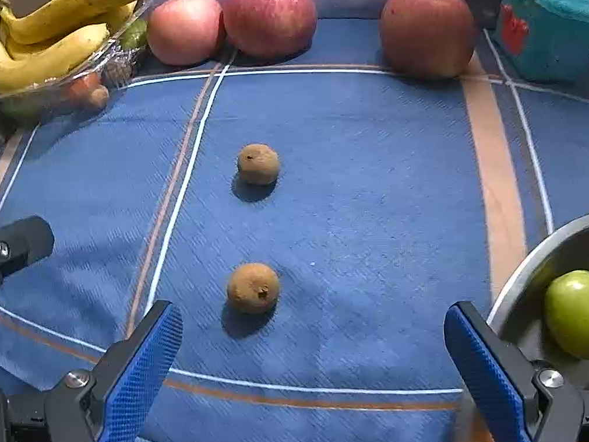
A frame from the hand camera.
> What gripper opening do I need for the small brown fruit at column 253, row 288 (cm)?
I'd estimate 2.7cm.
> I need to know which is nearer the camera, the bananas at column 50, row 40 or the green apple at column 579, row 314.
The green apple is the nearer one.
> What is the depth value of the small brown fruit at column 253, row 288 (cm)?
17.0cm from the camera.
